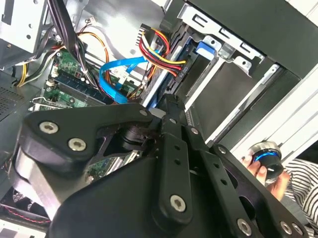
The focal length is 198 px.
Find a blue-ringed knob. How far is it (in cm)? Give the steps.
Position in the image: (267, 158)
Edge pixels: (263, 141), (269, 179)
Size in the image = √((269 - 263)² + (179 - 141)²) = 38 px
Physical size ≈ 8.1 cm
Depth = focal length × physical size / size in the image = 198 × 8.1 / 38 = 42.2 cm
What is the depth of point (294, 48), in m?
0.158
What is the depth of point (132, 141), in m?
0.110
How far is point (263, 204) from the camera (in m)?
0.089
